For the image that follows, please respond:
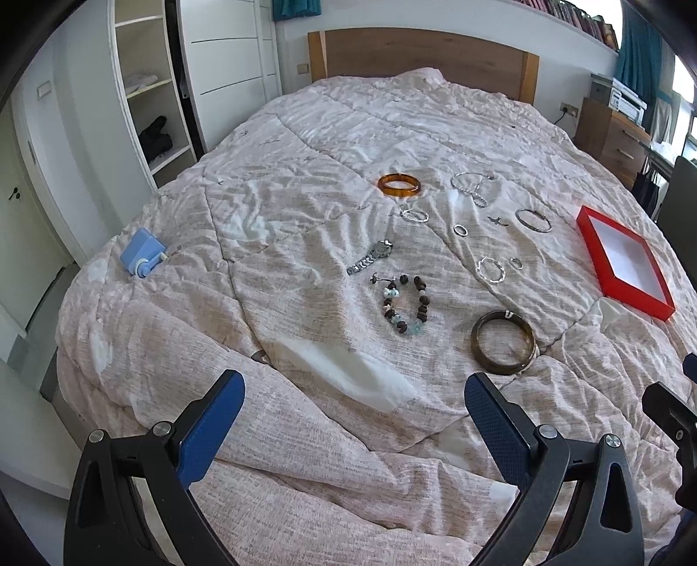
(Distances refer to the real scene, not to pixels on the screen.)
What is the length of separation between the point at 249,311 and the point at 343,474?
19.7 centimetres

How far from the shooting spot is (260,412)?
184 mm

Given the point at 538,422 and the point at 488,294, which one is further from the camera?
the point at 488,294

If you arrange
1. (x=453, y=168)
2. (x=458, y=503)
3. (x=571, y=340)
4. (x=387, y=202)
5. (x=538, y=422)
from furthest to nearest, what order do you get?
(x=453, y=168) → (x=387, y=202) → (x=571, y=340) → (x=538, y=422) → (x=458, y=503)

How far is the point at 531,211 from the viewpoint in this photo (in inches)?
15.41

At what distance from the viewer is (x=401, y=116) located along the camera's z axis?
2.524 feet

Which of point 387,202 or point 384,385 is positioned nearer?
point 384,385

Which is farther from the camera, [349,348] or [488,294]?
[488,294]

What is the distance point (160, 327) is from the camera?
243mm

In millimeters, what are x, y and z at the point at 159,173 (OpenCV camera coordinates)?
(-977, -615, 979)

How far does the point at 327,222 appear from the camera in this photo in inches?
14.45

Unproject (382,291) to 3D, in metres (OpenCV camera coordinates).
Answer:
(0.032, -0.005, 0.302)

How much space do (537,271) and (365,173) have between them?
34.5 cm

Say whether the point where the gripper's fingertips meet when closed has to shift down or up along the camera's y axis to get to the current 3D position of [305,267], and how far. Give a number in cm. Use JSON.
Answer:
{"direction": "up", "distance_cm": 7.0}

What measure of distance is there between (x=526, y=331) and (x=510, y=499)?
7.12 inches

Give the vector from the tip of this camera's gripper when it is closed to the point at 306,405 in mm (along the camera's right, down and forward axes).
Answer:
(-38, 54, 72)

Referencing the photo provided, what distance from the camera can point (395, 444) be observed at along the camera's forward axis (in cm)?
20.6

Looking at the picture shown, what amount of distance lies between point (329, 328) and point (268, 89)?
6.179ft

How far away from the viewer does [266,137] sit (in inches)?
28.03

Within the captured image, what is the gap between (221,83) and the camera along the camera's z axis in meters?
0.910

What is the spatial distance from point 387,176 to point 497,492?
494 mm

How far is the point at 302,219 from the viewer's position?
0.376 m

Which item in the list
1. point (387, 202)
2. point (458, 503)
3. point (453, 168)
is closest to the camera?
point (458, 503)

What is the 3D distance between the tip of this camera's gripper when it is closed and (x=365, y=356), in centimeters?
10.7

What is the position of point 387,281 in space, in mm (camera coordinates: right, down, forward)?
(39, -18, 311)

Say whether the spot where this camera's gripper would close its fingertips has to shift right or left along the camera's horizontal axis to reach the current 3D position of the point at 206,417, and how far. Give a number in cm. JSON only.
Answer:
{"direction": "left", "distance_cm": 4.9}

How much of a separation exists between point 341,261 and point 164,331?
0.226 m
